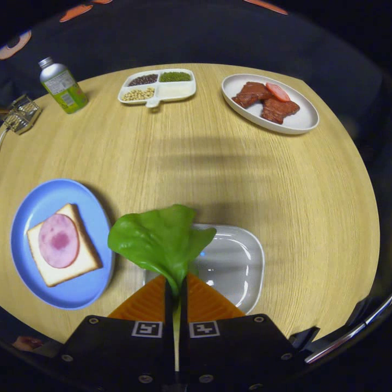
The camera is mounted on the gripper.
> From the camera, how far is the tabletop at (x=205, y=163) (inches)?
9.5 in or so.
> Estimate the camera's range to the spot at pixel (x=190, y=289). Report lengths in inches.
4.3 in, roughly.
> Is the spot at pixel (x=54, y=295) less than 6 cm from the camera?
Nope
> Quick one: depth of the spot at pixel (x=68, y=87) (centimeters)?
It's about 22.6 cm away.
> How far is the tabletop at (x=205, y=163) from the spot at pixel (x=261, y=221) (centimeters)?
Close to 11.6 cm.
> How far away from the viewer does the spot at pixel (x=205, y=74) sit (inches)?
13.0 in or so.
